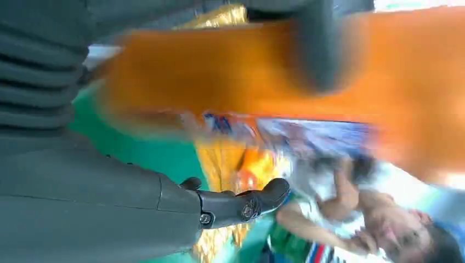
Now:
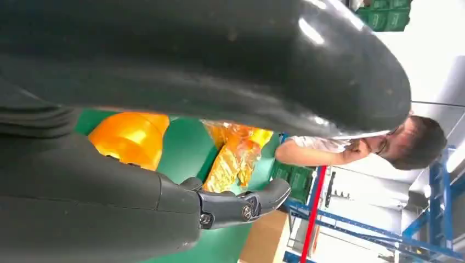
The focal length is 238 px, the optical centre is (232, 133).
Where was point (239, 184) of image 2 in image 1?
[232, 244]
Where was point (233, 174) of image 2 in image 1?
[228, 233]
